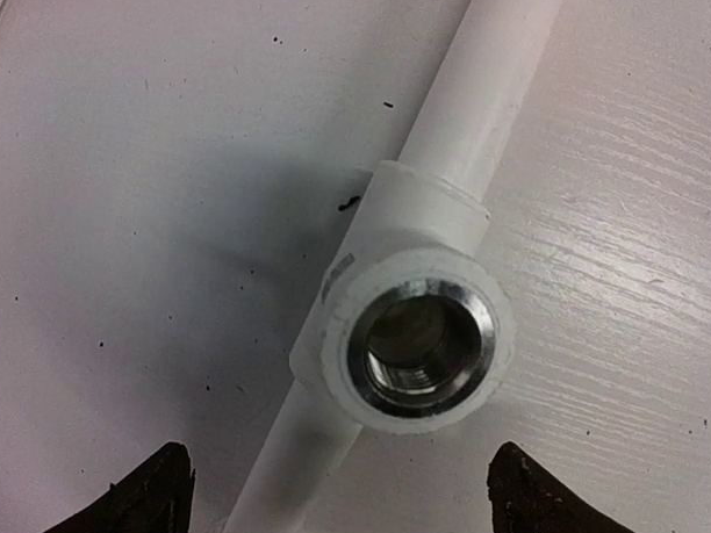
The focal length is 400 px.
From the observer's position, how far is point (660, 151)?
3.95 inches

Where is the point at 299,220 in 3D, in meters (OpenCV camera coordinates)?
(-0.019, -0.016, 0.135)

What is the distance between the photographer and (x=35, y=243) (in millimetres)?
181

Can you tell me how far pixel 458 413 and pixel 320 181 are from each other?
3.49 inches

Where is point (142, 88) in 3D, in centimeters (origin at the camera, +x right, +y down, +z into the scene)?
(-9.8, -8.2, 15.2)

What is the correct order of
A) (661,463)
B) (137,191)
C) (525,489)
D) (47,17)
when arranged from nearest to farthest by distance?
(525,489)
(661,463)
(137,191)
(47,17)

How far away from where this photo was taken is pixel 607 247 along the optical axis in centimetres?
10.8

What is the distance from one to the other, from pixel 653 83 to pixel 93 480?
0.34 metres

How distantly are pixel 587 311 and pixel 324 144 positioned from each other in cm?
10.3

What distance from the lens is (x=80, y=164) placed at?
0.17m

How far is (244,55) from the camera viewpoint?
5.40 inches

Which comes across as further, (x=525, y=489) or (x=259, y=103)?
(x=259, y=103)

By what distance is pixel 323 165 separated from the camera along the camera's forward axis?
0.430ft

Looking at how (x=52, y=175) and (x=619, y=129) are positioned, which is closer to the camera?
(x=619, y=129)

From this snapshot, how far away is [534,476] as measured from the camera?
0.07 m

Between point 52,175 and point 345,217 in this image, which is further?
point 52,175

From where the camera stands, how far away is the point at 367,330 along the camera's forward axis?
0.07 metres

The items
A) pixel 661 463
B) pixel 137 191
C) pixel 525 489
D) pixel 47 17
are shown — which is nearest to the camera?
pixel 525 489

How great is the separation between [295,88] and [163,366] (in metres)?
0.13

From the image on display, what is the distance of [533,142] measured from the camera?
0.369ft

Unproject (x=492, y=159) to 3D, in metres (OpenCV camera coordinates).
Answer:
(0.040, -0.031, 0.109)

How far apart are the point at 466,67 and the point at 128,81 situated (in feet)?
0.50

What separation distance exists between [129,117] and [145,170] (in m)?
0.03
